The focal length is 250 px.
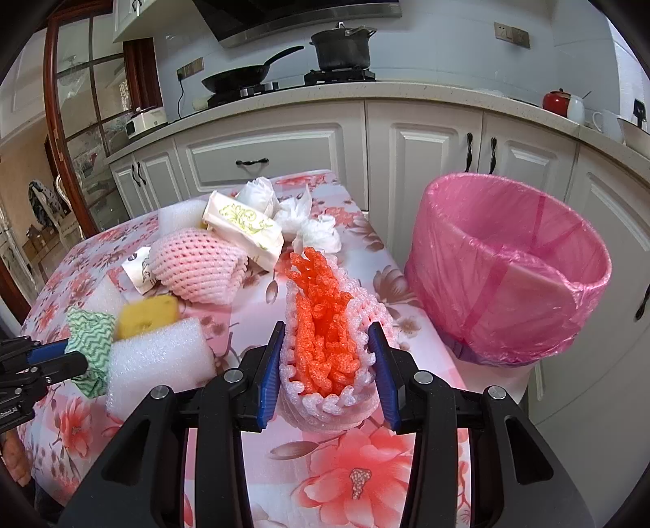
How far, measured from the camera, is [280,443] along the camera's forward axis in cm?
13.7

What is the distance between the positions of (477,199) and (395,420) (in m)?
0.344

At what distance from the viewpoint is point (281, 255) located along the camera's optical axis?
0.297 meters

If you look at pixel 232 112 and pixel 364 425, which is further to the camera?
pixel 232 112

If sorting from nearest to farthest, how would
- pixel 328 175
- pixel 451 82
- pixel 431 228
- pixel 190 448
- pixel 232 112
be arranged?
pixel 190 448
pixel 431 228
pixel 328 175
pixel 232 112
pixel 451 82

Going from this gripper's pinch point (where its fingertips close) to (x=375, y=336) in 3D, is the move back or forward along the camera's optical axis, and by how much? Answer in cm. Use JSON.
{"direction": "back", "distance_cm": 3.2}

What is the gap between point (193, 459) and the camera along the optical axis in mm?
119

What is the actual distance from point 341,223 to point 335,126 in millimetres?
392

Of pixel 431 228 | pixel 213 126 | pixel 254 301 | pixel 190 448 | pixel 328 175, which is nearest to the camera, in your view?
pixel 190 448

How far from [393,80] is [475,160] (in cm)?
66.8

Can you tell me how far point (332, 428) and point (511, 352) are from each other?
7.16 inches

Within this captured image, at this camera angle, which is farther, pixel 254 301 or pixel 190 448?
pixel 254 301

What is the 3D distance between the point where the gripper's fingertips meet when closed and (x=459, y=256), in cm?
12.6

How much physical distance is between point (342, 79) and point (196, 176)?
25.70 inches

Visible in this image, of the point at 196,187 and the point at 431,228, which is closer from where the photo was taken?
the point at 431,228

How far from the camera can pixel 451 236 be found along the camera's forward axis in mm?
184

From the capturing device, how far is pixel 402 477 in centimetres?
11.1

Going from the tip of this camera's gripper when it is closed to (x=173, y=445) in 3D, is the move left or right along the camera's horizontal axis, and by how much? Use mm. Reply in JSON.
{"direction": "left", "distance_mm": 46}

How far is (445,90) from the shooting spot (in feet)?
1.326

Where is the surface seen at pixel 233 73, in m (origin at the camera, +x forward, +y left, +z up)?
(0.710, 0.364, 0.765)

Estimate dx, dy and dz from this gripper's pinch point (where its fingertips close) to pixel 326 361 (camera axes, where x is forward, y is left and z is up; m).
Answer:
(-0.040, 0.001, 0.002)

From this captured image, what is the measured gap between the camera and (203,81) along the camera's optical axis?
2.397 ft

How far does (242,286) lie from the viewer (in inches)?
10.22

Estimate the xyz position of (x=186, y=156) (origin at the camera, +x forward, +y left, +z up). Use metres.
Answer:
(0.795, 0.545, 0.434)

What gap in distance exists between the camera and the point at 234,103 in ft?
1.918

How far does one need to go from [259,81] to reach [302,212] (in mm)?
935

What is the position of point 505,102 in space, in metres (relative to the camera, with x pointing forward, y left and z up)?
(0.360, -0.401, 0.372)
